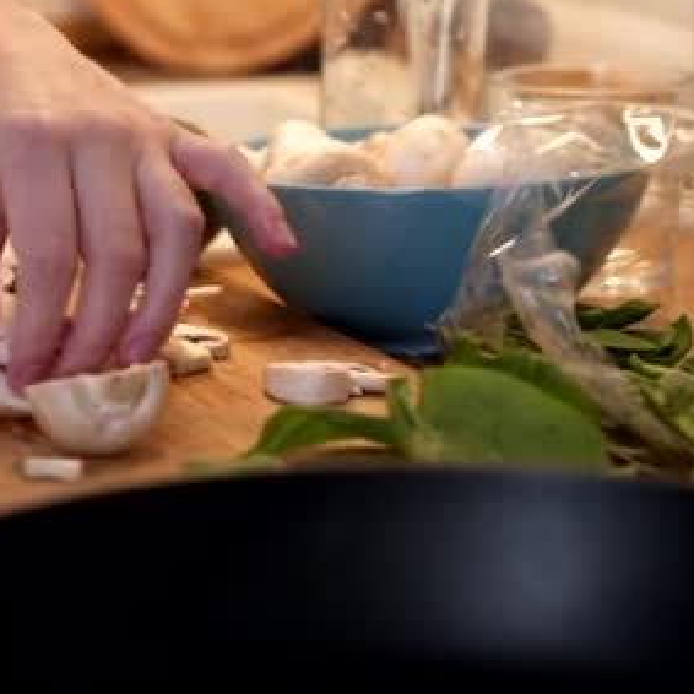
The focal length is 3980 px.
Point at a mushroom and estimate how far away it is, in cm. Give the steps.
Pixel: (101, 408)
Edges: (35, 420), (167, 393)
Span in the image = sqrt((167 - 35)^2 + (420 - 393)^2) = 135 px
True span ≈ 5.2 cm
Depth = focal length * true span / span in the image = 3980 * 5.2 / 135 = 153.3 cm
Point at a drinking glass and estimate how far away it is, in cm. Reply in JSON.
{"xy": [403, 33], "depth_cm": 205.9}
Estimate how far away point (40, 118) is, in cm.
156.1
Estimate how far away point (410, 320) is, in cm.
170.0
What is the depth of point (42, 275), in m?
1.541
